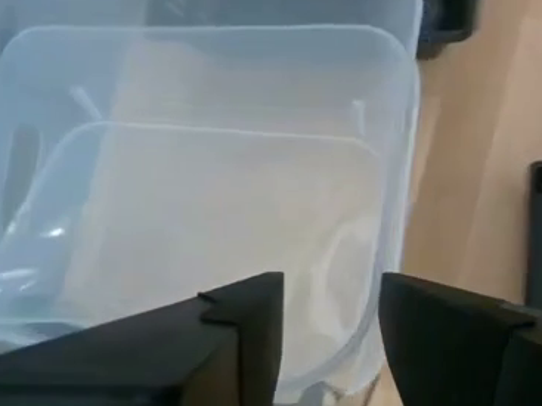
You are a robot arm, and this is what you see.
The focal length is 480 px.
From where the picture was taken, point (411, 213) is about 38.4 centimetres away.
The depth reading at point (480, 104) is 38.1 centimetres.
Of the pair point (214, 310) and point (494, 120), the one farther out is point (494, 120).
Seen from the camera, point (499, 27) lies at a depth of 38.7 centimetres.
